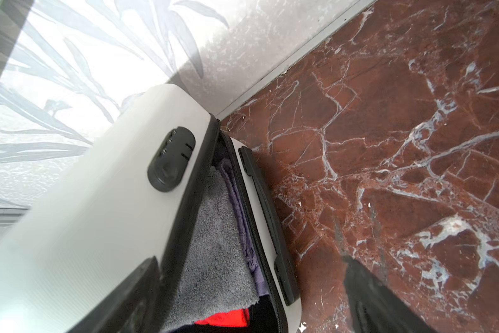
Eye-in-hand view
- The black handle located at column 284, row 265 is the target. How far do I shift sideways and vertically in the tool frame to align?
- 50 millimetres to the right, 167 millimetres down
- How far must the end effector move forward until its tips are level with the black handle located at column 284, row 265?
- 121 millimetres
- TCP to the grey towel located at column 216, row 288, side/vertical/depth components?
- 39 millimetres to the left, 199 millimetres down, 114 millimetres forward
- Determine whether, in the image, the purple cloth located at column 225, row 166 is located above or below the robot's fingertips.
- above
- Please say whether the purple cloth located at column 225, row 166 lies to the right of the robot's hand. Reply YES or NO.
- NO
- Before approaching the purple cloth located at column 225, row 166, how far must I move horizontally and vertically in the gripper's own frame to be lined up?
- 34 millimetres to the left, 102 millimetres down
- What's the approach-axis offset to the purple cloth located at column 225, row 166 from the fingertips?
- 245 millimetres
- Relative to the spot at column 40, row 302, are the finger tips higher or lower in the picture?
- higher
